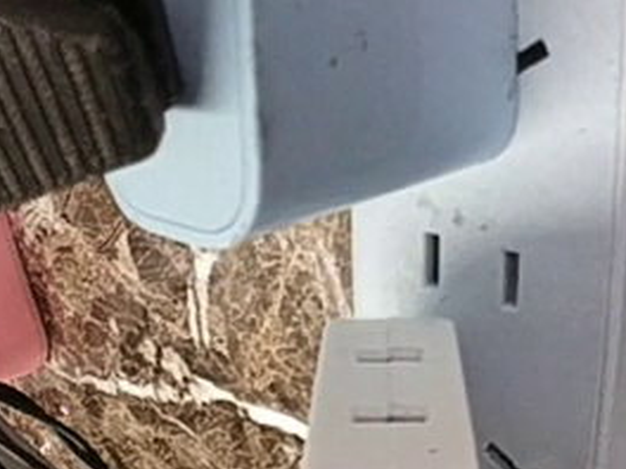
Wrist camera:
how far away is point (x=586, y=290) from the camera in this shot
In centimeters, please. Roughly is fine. 9 cm
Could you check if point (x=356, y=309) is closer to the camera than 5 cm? no
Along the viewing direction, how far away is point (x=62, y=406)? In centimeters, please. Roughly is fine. 31 cm
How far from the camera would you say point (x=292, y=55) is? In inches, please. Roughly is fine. 3 in
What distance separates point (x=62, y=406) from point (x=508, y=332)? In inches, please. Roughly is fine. 10 in
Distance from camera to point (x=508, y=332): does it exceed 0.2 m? no
